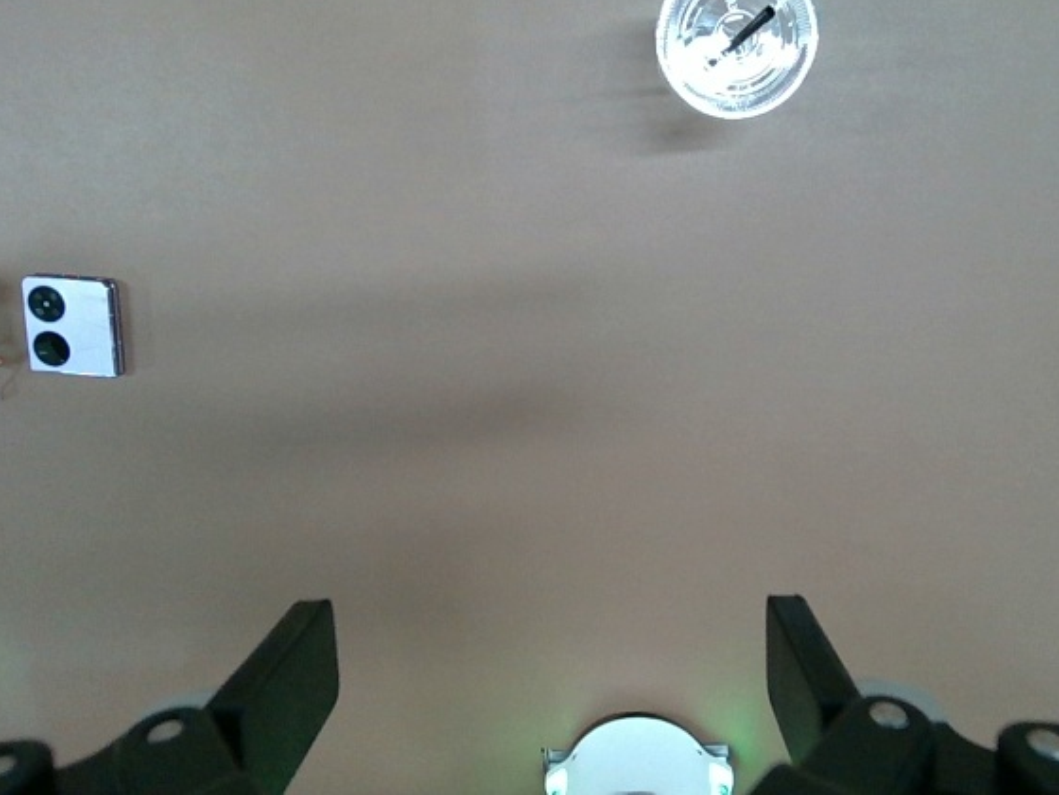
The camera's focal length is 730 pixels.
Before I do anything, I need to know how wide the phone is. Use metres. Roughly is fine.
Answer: Maybe 0.08 m.
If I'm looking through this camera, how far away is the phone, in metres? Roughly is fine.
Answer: That's 0.62 m.
